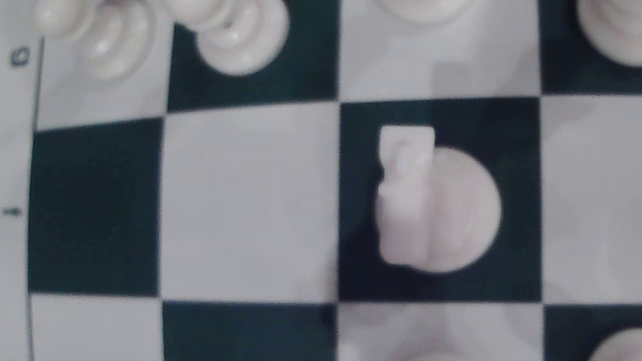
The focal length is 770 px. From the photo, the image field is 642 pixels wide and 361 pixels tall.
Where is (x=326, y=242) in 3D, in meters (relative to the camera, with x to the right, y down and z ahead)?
(0.001, 0.011, 0.141)

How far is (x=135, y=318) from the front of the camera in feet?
0.492

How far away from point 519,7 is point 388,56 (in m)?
0.026

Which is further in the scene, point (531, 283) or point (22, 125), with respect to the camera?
point (22, 125)

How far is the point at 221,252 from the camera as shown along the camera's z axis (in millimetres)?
146

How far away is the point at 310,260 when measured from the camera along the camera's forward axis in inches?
5.55

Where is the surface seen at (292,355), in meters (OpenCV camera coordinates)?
(-0.006, 0.033, 0.140)

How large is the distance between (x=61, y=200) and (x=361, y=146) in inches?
2.70

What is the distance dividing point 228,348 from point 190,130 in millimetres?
44

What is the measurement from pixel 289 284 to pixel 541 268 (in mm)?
46

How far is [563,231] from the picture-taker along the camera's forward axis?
0.129 m

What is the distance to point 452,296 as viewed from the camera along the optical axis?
13.3 cm

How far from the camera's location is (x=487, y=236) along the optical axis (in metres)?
0.129

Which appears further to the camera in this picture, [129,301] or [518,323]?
[129,301]

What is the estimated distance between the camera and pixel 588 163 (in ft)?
0.424

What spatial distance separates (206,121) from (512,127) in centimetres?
6.0

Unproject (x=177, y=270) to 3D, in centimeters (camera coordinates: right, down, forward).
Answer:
(-2.9, 1.7, 14.8)

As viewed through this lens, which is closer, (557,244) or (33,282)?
(557,244)

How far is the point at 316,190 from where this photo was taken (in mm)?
142

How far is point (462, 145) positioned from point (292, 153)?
0.032 meters

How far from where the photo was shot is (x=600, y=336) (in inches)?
4.92
